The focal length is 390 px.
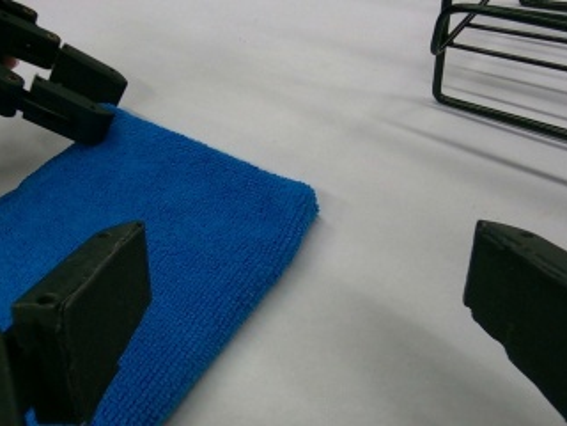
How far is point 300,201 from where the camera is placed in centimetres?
17.2

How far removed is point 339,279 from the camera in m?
0.155

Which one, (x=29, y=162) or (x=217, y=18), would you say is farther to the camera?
(x=217, y=18)

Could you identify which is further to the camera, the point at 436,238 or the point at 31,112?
the point at 31,112

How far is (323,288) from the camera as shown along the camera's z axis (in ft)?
0.503

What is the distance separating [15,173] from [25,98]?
0.239 ft

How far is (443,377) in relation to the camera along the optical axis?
0.127 meters

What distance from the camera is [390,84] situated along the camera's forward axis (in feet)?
0.727

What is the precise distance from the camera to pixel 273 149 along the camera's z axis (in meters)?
0.207

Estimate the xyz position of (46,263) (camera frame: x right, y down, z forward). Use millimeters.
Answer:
(-112, 24, 178)

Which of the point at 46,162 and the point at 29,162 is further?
the point at 29,162

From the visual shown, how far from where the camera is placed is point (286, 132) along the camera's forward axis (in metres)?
0.213

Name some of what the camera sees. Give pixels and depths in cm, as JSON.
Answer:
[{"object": "towel", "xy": [190, 213], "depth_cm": 18.1}]

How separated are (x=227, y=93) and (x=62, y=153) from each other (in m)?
0.106

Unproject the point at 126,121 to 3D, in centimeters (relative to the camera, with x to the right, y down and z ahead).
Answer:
(-9.3, -5.4, 22.4)

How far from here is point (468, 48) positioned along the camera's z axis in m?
0.223

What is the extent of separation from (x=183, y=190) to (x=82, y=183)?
0.062m

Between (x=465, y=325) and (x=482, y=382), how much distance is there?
0.019 metres
